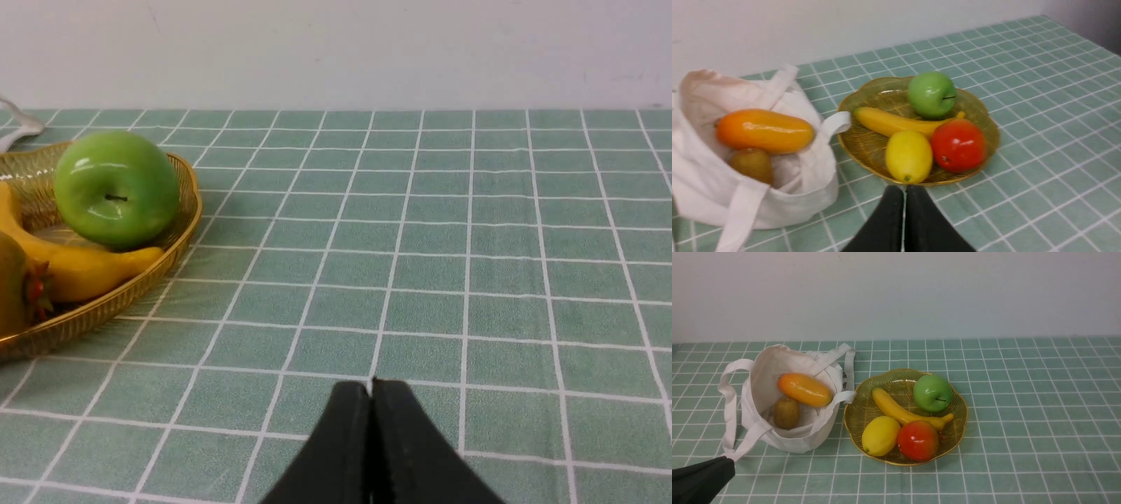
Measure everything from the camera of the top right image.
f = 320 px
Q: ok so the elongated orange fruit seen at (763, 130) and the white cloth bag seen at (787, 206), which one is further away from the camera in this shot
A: the elongated orange fruit
